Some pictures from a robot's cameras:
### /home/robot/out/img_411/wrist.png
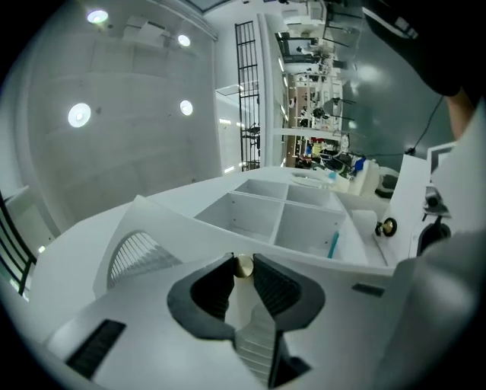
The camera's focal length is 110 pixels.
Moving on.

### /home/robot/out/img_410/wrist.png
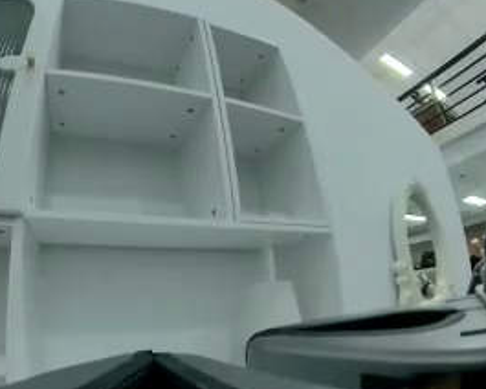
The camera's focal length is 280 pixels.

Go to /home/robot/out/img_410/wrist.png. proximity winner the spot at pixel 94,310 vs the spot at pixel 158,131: spot at pixel 94,310
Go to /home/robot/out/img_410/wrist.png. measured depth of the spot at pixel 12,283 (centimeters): 31
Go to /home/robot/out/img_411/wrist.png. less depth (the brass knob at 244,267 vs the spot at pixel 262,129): brass knob at 244,267
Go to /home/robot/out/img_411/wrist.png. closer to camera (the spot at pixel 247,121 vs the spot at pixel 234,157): spot at pixel 247,121
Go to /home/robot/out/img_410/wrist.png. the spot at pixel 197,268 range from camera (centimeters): 72
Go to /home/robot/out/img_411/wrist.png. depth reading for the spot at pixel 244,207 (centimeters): 64
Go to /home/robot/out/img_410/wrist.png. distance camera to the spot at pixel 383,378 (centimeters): 8
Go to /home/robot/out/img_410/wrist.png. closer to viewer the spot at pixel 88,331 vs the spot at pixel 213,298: spot at pixel 88,331
